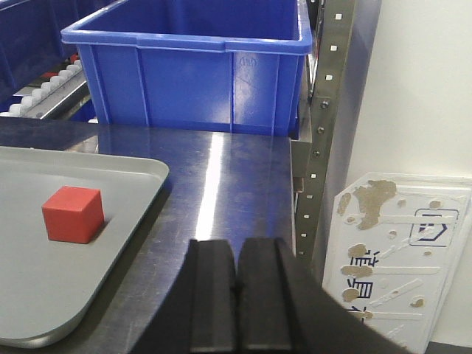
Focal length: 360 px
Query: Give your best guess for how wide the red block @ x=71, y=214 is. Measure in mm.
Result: Probably around 51mm.
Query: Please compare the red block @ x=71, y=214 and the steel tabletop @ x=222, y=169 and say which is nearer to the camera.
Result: The red block, I think.
